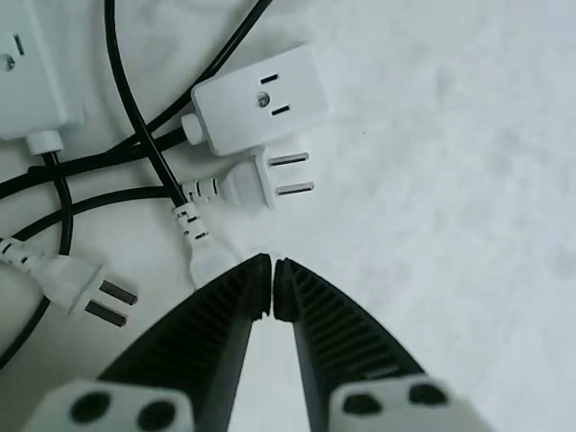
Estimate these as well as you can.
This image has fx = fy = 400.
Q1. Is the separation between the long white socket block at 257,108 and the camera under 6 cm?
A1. no

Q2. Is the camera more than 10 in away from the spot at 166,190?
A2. no

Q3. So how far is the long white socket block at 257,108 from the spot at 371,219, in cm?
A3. around 6.9 cm

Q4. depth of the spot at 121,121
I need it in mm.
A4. around 165 mm

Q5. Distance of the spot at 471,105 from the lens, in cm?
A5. around 17.8 cm

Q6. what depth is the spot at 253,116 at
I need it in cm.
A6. around 15.0 cm

